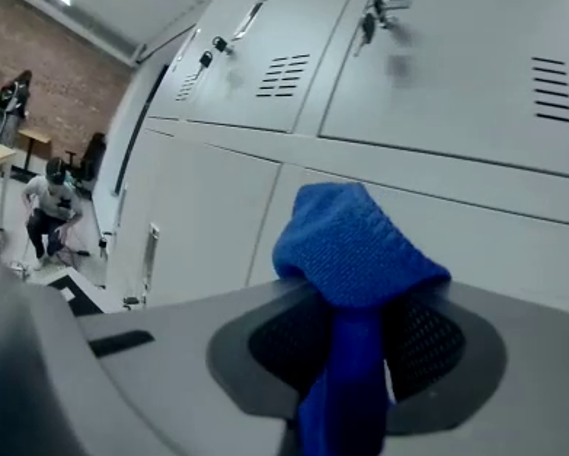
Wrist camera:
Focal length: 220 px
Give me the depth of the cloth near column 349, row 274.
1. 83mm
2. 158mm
1
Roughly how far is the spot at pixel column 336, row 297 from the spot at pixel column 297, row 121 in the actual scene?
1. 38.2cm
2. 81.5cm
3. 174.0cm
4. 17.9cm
4
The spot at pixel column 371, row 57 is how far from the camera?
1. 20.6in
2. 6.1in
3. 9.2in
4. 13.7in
2
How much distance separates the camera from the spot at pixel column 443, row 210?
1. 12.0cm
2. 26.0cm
1
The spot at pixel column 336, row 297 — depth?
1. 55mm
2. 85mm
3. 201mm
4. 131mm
2
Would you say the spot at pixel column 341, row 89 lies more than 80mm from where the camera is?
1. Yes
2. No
1
